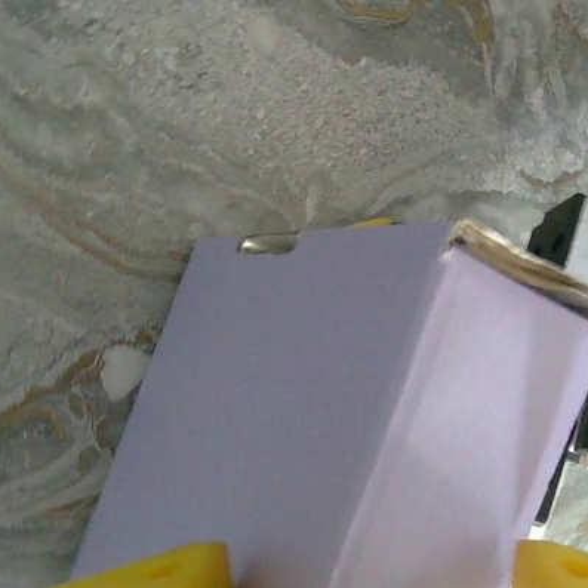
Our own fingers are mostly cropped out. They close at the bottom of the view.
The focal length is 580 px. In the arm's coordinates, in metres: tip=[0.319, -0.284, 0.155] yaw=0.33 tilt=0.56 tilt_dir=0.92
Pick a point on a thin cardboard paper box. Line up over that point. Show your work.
Thin cardboard paper box: at (356, 411)
Where the gripper would land: (369, 575)
Gap right in the image ≈ -0.002 m
Gap up in the image ≈ 0.027 m
Image right, in the arm's axes = (cos(yaw), sin(yaw)) = (cos(0.33), sin(0.33)) = (0.946, 0.324)
Image up, in the arm's axes = (-sin(yaw), cos(yaw)) = (-0.324, 0.946)
Move = gap right · image right + gap up · image up = -0.002 · (0.946, 0.324) + 0.027 · (-0.324, 0.946) = (-0.011, 0.025) m
New position = tip + move = (0.319, -0.284) + (-0.011, 0.025) = (0.308, -0.259) m
Distance to move = √((-0.011)² + 0.025²) = 0.027 m
Lined up before moving (within 0.02 m)? 0.027 ≥ 0.02, so no
